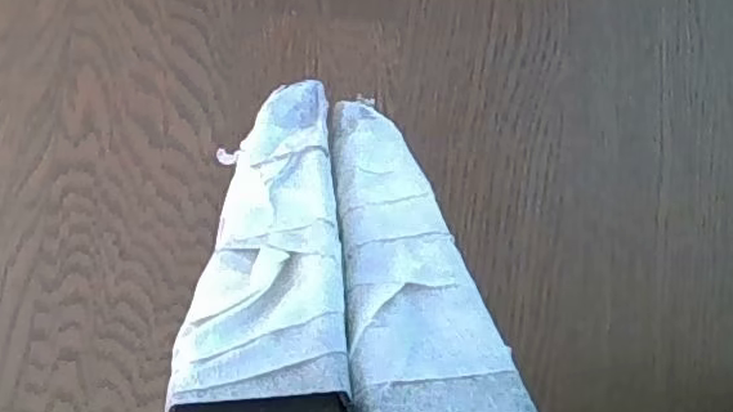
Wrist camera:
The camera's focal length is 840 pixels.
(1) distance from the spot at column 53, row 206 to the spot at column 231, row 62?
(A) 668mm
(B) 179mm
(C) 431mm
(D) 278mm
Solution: B
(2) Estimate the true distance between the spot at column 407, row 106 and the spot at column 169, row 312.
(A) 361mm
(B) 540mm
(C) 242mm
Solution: C
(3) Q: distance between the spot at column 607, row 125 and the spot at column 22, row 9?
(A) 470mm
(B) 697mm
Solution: A
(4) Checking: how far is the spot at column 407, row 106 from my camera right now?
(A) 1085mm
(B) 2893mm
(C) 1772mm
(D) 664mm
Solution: D
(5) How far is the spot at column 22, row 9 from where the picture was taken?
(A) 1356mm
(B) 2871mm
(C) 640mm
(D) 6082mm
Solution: C
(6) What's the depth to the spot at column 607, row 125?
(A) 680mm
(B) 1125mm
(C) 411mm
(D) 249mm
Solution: A
